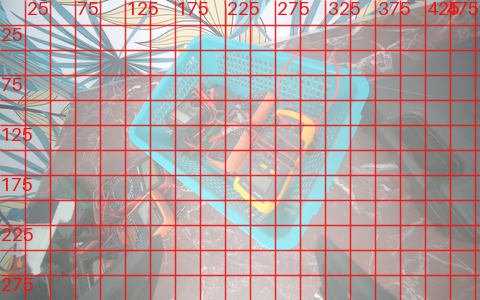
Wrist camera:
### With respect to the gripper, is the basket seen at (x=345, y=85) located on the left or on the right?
right

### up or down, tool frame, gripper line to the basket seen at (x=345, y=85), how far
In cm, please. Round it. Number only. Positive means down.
-5

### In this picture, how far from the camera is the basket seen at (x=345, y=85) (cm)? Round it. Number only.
26

